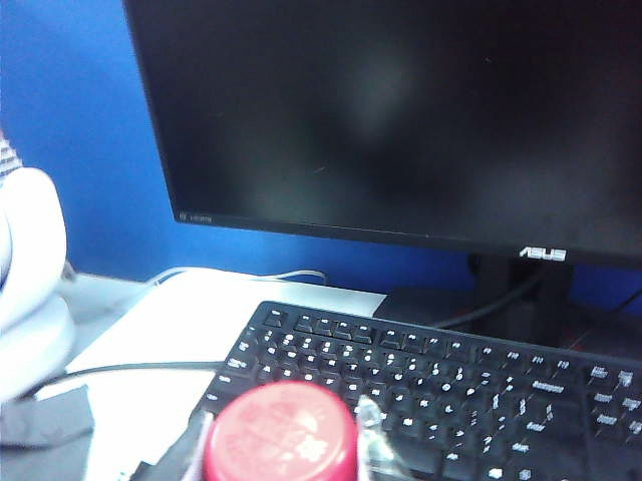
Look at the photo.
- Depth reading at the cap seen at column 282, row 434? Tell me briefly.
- 3.5 inches from the camera.
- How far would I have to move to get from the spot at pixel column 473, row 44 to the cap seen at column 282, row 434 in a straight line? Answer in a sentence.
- I'd say 10.6 inches.
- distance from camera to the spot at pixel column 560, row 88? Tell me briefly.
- 11.0 inches or so.
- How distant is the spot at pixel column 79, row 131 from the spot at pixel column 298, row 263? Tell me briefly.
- Looks like 13.1 inches.
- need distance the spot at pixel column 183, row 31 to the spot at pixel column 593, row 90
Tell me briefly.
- About 11.0 inches apart.
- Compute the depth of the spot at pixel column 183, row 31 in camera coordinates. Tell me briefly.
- 13.2 inches or so.
